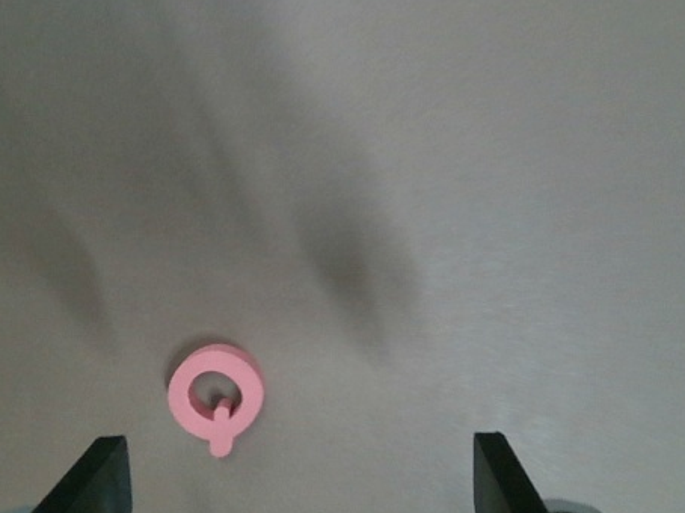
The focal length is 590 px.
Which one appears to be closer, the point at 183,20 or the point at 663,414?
the point at 183,20

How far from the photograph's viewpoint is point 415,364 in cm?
21.2

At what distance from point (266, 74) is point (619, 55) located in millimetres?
121

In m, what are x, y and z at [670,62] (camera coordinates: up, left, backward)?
(0.067, -0.114, -0.198)

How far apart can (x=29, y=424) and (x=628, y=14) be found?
25.3 cm

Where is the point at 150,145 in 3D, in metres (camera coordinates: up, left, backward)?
(0.037, 0.065, -0.194)

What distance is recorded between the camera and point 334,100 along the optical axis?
19.5 cm

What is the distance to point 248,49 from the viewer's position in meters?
0.19

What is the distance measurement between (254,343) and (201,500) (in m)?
0.06

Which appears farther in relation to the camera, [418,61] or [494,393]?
[494,393]

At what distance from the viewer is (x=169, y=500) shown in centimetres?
21.7

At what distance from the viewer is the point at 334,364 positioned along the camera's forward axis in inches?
8.30

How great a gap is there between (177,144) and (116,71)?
3.1cm

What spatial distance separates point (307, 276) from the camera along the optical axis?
205 millimetres

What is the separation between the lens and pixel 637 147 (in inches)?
7.97

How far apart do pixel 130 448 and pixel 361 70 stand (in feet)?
0.51

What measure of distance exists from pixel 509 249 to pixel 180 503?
0.495 feet

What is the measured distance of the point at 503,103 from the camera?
198 millimetres

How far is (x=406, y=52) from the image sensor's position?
0.634 feet

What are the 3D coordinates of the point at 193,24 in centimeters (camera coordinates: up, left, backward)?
(7.6, 4.9, -18.8)
